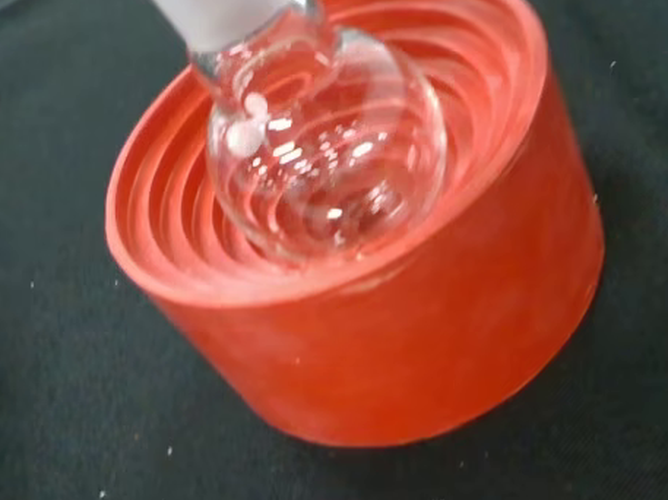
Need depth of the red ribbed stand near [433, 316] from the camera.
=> 6.1 inches.
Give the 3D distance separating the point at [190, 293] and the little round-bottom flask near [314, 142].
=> 1.5 inches.
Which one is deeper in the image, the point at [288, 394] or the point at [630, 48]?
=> The point at [630, 48].
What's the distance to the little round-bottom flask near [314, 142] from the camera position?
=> 6.7 inches.
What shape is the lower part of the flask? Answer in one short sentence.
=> It is round, like a ball.
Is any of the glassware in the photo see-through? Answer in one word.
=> Yes
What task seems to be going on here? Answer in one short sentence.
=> A glass flask is being placed on or lifted from a stand.
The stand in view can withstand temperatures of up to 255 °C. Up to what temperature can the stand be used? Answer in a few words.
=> Up to 255 °C
